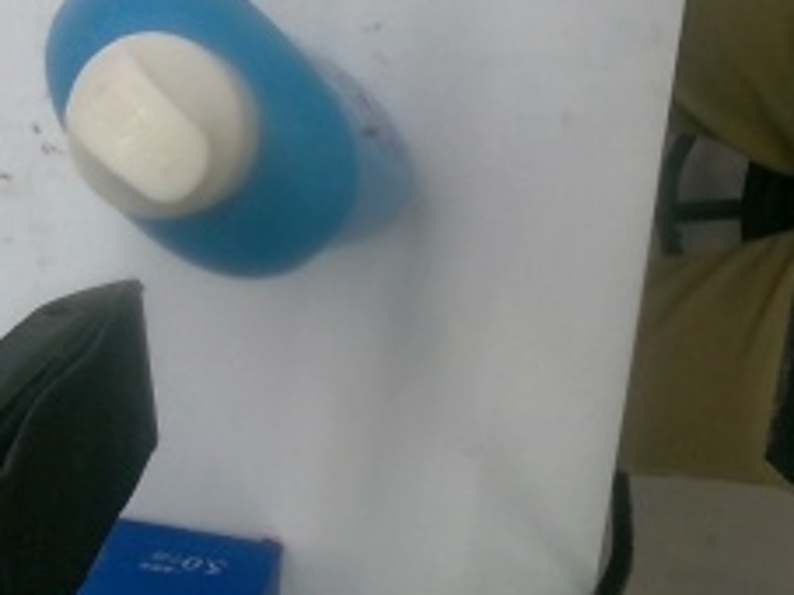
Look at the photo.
(1) The white cap at [159, 110]: how wide in meters? Just the number.
Solution: 0.033
(2) What's the 3D distance the bottle at [239, 148] to the white cap at [159, 110] in meters? Just the number.
Solution: 0.015
